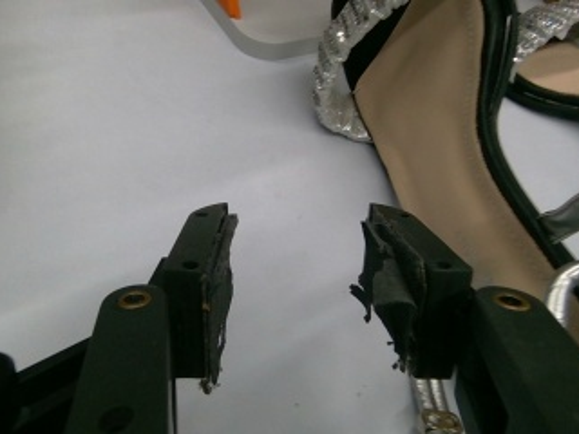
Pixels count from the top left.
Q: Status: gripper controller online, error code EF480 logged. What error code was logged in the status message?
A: EF480
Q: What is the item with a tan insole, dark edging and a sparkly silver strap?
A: A sandal
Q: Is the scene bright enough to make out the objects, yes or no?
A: Yes
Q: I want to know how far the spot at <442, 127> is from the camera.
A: 17.3 cm
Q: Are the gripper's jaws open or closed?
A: Open
